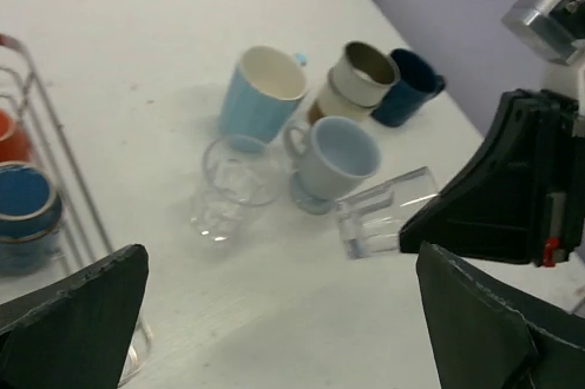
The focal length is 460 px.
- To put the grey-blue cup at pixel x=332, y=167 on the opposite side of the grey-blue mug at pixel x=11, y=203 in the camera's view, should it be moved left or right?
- Left
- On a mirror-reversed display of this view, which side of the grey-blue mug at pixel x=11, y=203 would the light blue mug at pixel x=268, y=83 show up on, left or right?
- Left
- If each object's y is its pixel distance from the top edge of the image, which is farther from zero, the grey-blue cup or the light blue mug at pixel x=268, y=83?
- The grey-blue cup
